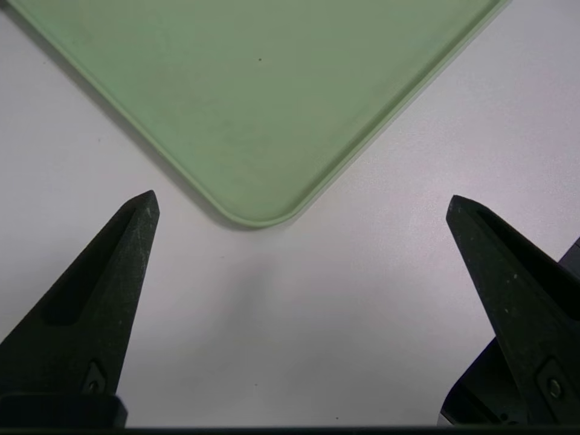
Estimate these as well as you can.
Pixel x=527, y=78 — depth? roughly 27.0 cm
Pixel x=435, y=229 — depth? roughly 25.0 cm
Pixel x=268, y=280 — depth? roughly 23.6 cm
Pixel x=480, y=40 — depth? roughly 27.1 cm
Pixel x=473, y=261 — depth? roughly 10.8 cm
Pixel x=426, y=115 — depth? roughly 25.9 cm
